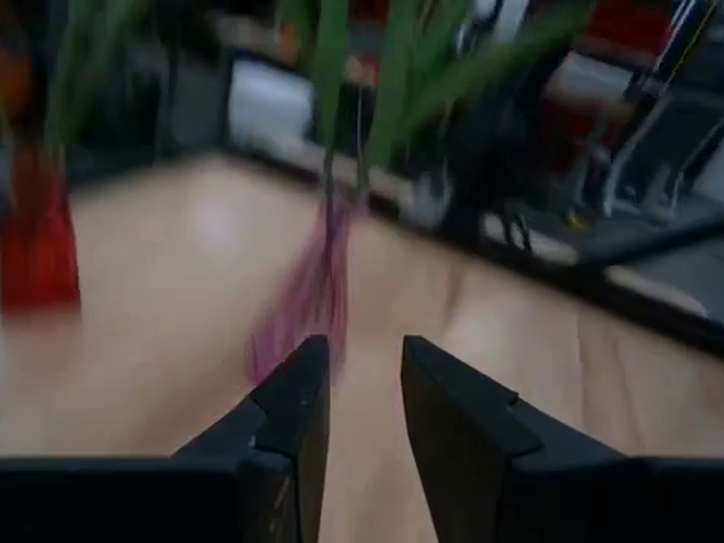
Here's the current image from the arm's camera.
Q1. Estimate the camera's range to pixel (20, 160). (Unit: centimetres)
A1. About 29.8 centimeters.

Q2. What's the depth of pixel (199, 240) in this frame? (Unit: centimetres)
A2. 49.2 centimeters, roughly.

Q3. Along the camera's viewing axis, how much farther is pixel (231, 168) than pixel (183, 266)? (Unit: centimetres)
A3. About 24.8 centimeters.

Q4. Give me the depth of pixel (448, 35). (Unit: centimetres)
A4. Somewhere near 23.8 centimeters.

